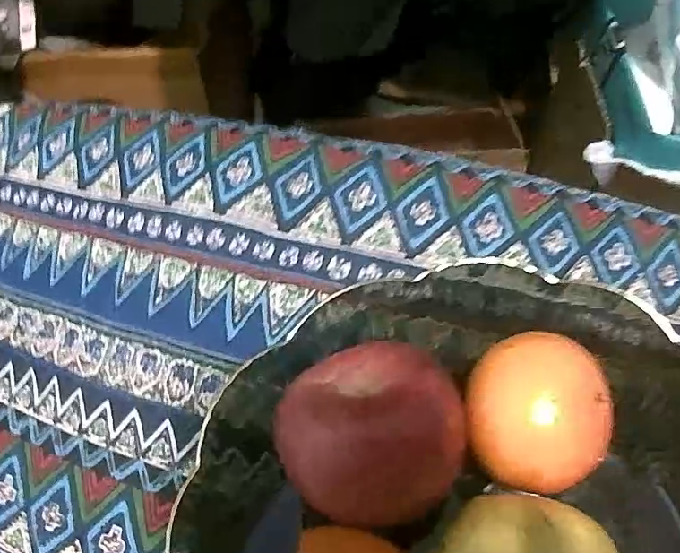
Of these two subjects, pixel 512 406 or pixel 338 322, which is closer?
pixel 512 406

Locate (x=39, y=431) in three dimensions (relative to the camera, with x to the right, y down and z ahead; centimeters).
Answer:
(-16.2, 7.3, 25.0)

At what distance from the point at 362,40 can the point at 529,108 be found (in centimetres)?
29.7

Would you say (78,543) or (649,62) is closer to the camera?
(78,543)

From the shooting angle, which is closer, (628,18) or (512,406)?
(512,406)

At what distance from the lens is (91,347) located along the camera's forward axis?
274 millimetres

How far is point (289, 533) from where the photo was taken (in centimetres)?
9.5

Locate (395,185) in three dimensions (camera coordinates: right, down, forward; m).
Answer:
(0.029, -0.050, 0.301)

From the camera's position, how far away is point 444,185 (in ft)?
0.98

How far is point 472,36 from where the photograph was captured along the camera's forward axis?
21.72 inches

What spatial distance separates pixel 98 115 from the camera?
347 millimetres

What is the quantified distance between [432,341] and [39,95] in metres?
0.80

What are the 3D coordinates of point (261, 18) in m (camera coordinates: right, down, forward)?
(-0.095, -0.272, 0.537)

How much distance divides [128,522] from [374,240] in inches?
7.44

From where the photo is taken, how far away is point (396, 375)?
193mm

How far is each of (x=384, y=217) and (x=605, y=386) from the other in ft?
0.48

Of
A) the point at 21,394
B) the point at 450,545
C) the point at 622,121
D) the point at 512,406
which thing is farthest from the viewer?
the point at 622,121

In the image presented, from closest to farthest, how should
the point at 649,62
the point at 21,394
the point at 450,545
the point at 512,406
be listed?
the point at 450,545, the point at 512,406, the point at 21,394, the point at 649,62

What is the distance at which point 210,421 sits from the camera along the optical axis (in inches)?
8.06

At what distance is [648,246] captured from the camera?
275 mm

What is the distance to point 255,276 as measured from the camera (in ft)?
0.95

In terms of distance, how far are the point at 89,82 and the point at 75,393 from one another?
61.4cm

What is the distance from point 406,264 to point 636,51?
38.2 centimetres
